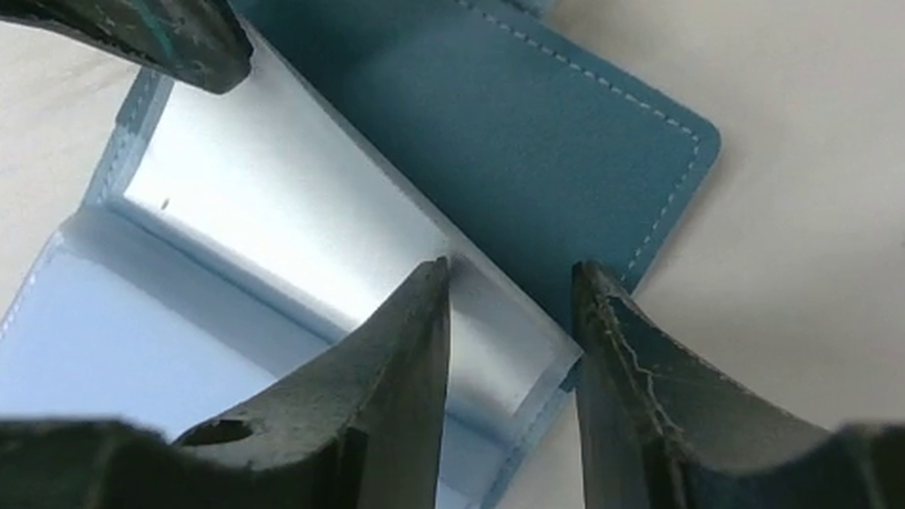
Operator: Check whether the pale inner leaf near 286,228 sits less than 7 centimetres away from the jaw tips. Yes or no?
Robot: Yes.
